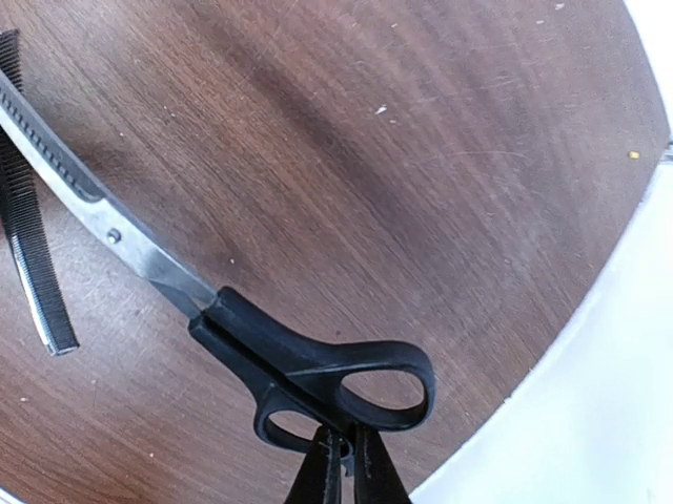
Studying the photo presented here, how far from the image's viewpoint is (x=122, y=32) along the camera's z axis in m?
0.12

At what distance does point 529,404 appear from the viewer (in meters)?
0.29

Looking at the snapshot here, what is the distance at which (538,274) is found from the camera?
0.797ft

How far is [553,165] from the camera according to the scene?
0.22m

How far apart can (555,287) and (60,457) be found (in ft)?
1.28

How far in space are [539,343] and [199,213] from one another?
0.28 meters

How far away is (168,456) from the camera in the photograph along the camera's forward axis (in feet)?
0.60

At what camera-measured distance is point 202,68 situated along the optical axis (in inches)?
5.55

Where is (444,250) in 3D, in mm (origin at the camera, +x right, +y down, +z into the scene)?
(61, 1, 207)

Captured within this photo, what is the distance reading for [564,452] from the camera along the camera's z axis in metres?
0.24

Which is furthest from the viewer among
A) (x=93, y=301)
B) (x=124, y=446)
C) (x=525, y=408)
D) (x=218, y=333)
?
(x=525, y=408)

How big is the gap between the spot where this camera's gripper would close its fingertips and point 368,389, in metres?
0.13

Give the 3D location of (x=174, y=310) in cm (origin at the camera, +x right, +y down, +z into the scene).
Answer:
(-8.4, 3.0, 16.4)

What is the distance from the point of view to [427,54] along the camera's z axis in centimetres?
17.4

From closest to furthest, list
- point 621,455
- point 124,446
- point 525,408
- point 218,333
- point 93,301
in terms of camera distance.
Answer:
point 218,333 < point 93,301 < point 124,446 < point 621,455 < point 525,408

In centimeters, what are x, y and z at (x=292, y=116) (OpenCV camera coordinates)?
(-2.3, -6.3, 16.1)

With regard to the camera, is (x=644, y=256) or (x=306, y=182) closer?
(x=306, y=182)

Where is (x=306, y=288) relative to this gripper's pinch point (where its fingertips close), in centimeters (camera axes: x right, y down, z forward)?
(-2.0, -3.4, 9.2)

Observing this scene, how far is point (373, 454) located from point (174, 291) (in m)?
0.06

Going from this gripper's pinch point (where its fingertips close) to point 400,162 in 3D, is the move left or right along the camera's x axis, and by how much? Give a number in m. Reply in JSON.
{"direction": "right", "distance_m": 0.029}

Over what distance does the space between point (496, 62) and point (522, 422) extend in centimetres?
31.0

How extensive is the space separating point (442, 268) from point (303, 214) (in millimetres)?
91

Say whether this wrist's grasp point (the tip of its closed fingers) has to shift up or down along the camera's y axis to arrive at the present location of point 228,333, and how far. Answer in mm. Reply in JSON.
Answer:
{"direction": "up", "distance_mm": 36}

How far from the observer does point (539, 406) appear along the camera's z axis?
0.937ft

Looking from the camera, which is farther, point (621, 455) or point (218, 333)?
point (621, 455)

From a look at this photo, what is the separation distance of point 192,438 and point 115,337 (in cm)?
8.0

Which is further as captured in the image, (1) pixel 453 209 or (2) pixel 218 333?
(1) pixel 453 209
